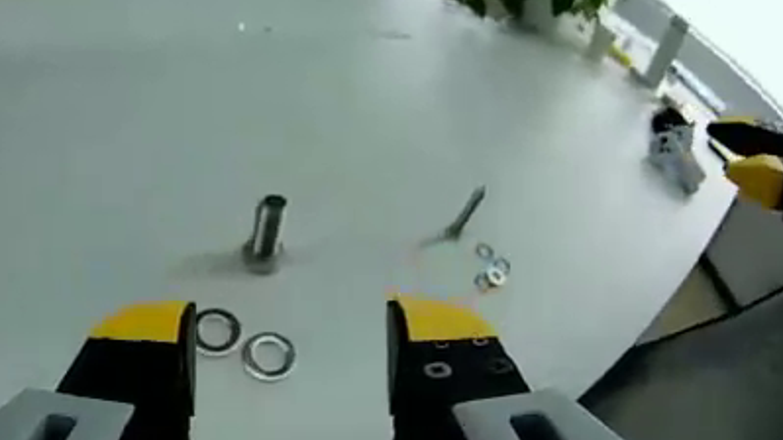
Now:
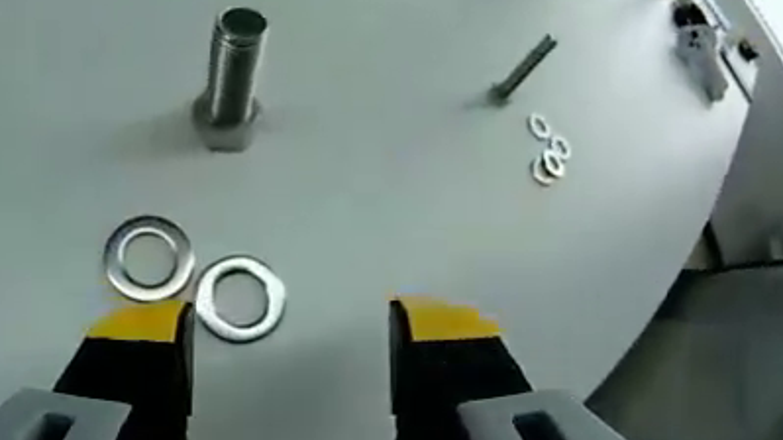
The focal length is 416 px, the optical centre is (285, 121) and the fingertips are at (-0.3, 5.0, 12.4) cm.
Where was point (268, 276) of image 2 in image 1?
[289, 347]
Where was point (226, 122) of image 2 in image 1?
[264, 256]
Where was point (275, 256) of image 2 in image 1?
[295, 335]
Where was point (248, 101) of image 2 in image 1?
[276, 244]
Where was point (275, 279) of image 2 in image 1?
[294, 348]
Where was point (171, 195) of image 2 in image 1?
[229, 298]
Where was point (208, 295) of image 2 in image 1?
[252, 354]
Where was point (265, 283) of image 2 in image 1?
[287, 350]
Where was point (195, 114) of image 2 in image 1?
[243, 252]
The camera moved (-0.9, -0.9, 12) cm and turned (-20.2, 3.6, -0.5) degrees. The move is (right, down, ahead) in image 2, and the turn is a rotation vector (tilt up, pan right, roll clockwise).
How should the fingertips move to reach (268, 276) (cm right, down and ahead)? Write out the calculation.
Same point in image 1: (289, 347)
Lens distortion: too large to triangulate
Depth by eye ≈ 15.7 cm
Right of the camera ≈ -0.7 cm
Down from the camera ≈ 6.2 cm
From the fingertips = (right, down, depth) − fingertips = (-0.7, 6.2, 15.7) − (-0.3, 5.0, 12.4) = (-0.4, 1.2, 3.3) cm
If I closed now, would that point be between the fingertips? no
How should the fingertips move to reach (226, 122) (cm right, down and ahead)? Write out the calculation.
Same point in image 1: (264, 256)
Lens distortion: too large to triangulate
Depth by eye ≈ 17.1 cm
Right of the camera = (x − centre x) × depth ÷ focal length = (226 − 285) × 17.1 ÷ 416 = -2.4 cm
Down from the camera = (y − centre y) × depth ÷ focal length = (122 − 121) × 17.1 ÷ 416 = 0.0 cm
From the fingertips = (right, down, depth) − fingertips = (-2.4, 0.0, 17.1) − (-0.3, 5.0, 12.4) = (-2.1, -5.0, 4.7) cm
If I closed now, would that point be between the fingertips? no
